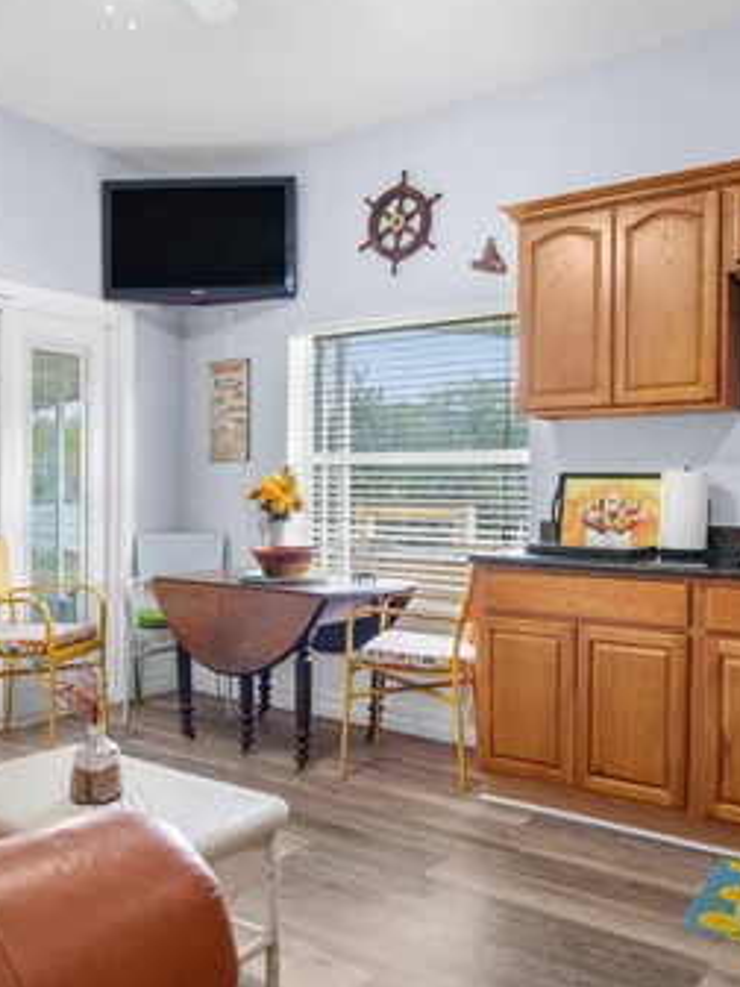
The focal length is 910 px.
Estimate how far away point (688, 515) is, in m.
3.242
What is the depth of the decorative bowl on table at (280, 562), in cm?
400.0
